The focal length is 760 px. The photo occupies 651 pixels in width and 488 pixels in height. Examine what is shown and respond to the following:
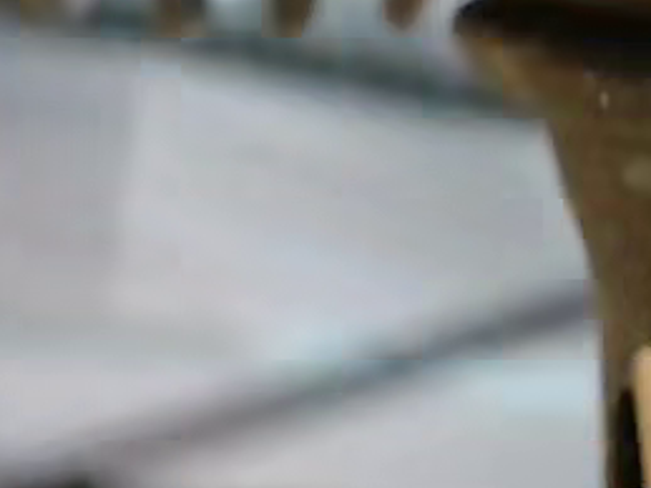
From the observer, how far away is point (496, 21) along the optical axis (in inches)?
3.18

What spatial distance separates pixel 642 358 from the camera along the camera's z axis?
0.108 meters

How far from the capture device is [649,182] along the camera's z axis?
0.084 m

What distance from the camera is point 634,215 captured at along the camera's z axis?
0.293 feet

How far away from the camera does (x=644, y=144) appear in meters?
0.080
